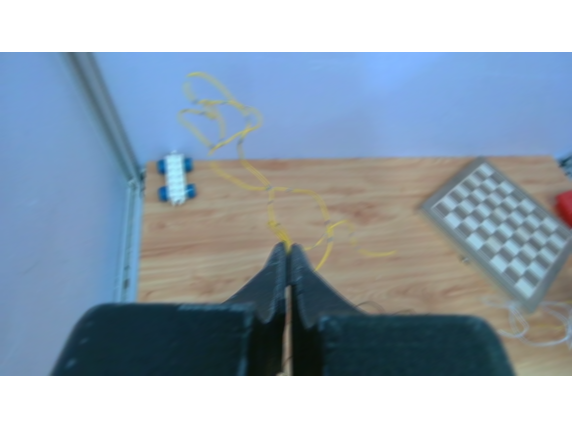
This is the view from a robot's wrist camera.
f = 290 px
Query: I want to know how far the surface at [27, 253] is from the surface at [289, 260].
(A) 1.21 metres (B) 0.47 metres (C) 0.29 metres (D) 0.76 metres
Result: C
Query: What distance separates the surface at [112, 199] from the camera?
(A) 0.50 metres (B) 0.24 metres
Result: A
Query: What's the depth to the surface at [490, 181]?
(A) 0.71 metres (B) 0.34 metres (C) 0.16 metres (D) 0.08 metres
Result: A
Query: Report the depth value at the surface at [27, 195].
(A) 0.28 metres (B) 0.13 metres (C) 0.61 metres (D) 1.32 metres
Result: A
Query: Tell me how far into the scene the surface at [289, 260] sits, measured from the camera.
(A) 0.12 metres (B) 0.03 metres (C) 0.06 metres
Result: A
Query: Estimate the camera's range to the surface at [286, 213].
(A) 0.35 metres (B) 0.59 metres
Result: B
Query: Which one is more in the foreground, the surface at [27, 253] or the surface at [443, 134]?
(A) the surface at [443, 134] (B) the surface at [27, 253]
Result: B
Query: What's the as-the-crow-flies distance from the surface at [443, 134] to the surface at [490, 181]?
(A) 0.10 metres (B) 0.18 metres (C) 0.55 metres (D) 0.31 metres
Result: B
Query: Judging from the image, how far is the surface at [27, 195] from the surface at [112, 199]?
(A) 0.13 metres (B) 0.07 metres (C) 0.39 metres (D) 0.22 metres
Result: D
